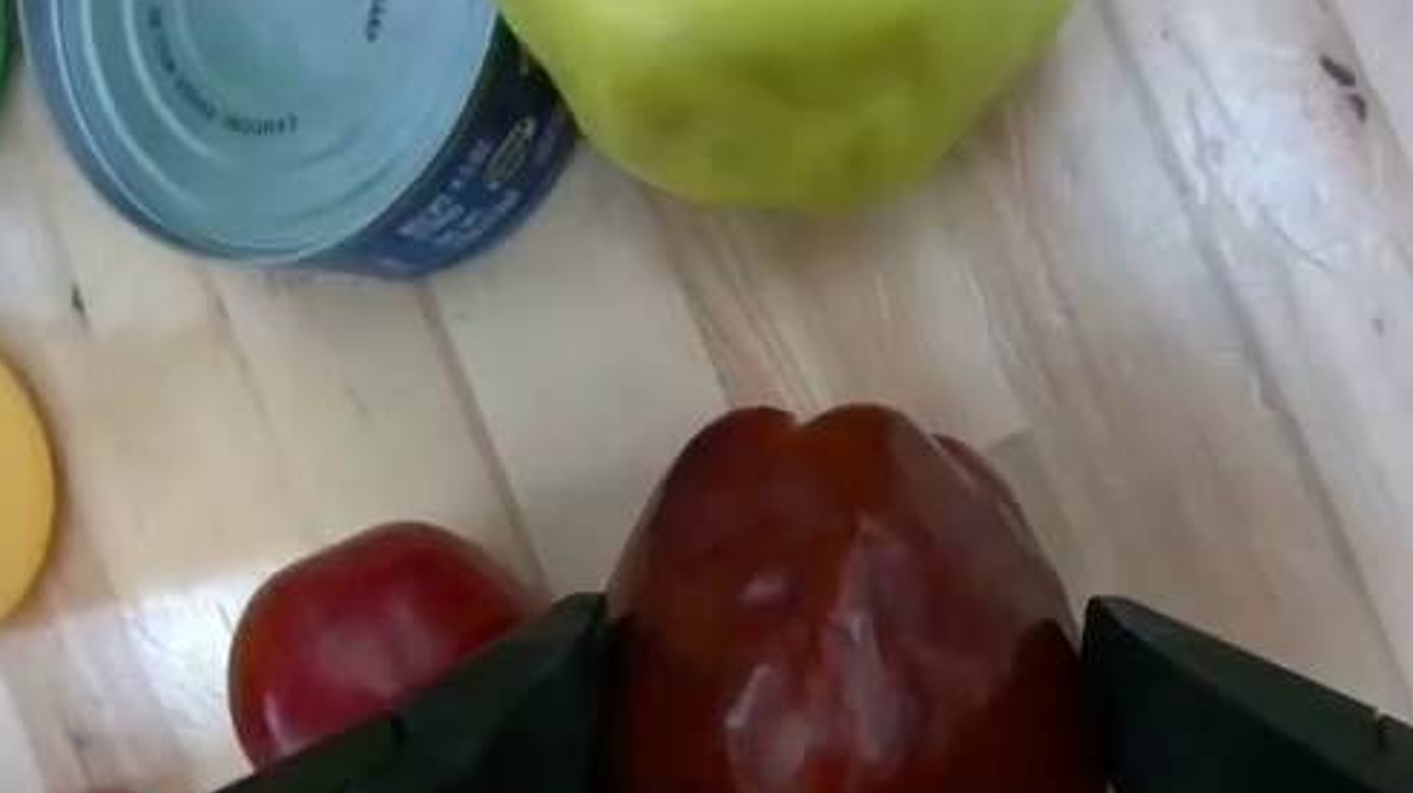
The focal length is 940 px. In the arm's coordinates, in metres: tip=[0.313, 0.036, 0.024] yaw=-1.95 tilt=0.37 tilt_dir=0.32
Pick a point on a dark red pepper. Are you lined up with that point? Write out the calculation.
Dark red pepper: pixel (840, 702)
Where the gripper would land: (850, 633)
Offset right in the picture ≈ 0.003 m
Offset up in the picture ≈ -0.001 m
Picture right, in the arm's axes = (cos(yaw), sin(yaw)) = (cos(-1.95), sin(-1.95)) = (-0.370, -0.929)
Picture up, in the arm's axes = (-sin(yaw), cos(yaw)) = (0.929, -0.370)
Move = offset right * picture right + offset up * picture up = 0.003 * (-0.370, -0.929) + (-0.001) * (0.929, -0.370) = (-0.002, -0.002) m
Target = tip + move = (0.313, 0.036) + (-0.002, -0.002) = (0.311, 0.034) m
Distance to move = sqrt((-0.002)^2 + (-0.002)^2) = 0.003 m
Lined up (within 0.02 m)? 0.003 < 0.02, so yes
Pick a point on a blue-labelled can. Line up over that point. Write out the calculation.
Blue-labelled can: pixel (271, 96)
Where the gripper would land: (850, 633)
Offset right in the picture ≈ -0.093 m
Offset up in the picture ≈ 0.073 m
Picture right, in the arm's axes = (cos(yaw), sin(yaw)) = (cos(-1.95), sin(-1.95)) = (-0.370, -0.929)
Picture up, in the arm's axes = (-sin(yaw), cos(yaw)) = (0.929, -0.370)
Move = offset right * picture right + offset up * picture up = -0.093 * (-0.370, -0.929) + 0.073 * (0.929, -0.370) = (0.102, 0.059) m
Target = tip + move = (0.313, 0.036) + (0.102, 0.059) = (0.415, 0.095) m
Distance to move = sqrt(0.102^2 + 0.059^2) = 0.118 m
Lined up to begin with (within 0.02 m)? 0.118 >= 0.02, so no
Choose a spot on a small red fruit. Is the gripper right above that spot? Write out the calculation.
Small red fruit: pixel (371, 636)
Where the gripper would land: (850, 633)
Offset right in the picture ≈ -0.071 m
Offset up in the picture ≈ -0.008 m
Picture right, in the arm's axes = (cos(yaw), sin(yaw)) = (cos(-1.95), sin(-1.95)) = (-0.370, -0.929)
Picture up, in the arm's axes = (-sin(yaw), cos(yaw)) = (0.929, -0.370)
Move = offset right * picture right + offset up * picture up = -0.071 * (-0.370, -0.929) + (-0.008) * (0.929, -0.370) = (0.019, 0.069) m
Target = tip + move = (0.313, 0.036) + (0.019, 0.069) = (0.332, 0.105) m
Distance to move = sqrt(0.019^2 + 0.069^2) = 0.072 m
Lined up (within 0.02 m)? 0.072 >= 0.02, so no
